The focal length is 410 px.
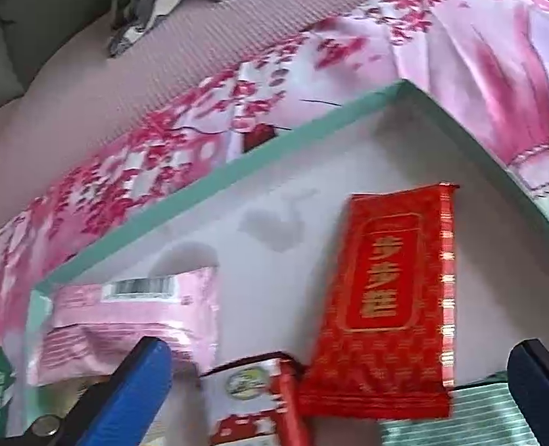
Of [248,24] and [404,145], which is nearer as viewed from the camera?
[404,145]

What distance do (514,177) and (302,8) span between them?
1.060ft

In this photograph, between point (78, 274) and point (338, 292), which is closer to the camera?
point (338, 292)

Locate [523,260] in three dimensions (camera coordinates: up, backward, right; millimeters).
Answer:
(-17, -160, 113)

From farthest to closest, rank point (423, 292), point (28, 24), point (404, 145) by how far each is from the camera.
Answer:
point (28, 24) > point (404, 145) > point (423, 292)

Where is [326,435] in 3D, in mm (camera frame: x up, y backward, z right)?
(-92, -157, 20)

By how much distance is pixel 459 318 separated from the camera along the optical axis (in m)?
0.161

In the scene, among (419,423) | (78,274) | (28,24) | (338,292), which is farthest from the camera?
(28,24)

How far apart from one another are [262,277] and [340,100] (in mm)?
142

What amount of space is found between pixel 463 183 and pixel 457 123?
1.24 inches

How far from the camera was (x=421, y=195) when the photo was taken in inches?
7.32

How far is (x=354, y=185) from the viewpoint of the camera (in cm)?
22.9

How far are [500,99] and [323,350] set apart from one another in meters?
0.188

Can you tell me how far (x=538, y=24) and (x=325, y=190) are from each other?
8.83 inches

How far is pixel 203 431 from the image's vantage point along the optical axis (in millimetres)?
180

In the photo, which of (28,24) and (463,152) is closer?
(463,152)

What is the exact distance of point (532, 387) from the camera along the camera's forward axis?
0.260 ft

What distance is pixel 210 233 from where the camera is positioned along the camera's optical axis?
0.251 m

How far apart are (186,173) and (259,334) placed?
0.478ft

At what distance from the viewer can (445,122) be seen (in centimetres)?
20.0

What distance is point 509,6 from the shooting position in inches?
10.53

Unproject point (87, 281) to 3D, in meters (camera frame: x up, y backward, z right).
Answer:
(-0.040, -0.262, -0.133)

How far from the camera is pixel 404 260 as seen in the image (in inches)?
6.54
